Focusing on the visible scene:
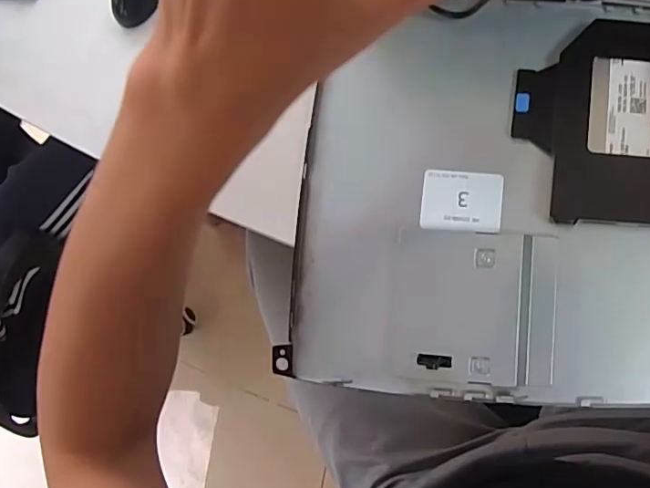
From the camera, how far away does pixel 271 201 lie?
371mm

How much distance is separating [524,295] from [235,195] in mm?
201

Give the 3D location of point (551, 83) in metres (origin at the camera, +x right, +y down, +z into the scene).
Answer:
(0.137, -0.099, 0.314)

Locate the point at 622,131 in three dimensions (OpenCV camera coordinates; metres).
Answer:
(0.174, -0.066, 0.293)

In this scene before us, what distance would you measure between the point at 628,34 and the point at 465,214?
0.156 m

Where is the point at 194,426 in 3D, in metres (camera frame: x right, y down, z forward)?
(-0.333, 0.423, 1.259)

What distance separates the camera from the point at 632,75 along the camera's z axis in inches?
11.44

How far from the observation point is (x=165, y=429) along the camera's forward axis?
1310 millimetres

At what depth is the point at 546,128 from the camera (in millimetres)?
316

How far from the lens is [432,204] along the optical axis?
1.131ft

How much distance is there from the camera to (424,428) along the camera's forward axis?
55.9 centimetres

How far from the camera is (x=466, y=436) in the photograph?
1.845ft

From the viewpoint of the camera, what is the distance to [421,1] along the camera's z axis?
0.150 m

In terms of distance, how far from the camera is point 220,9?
0.481 ft
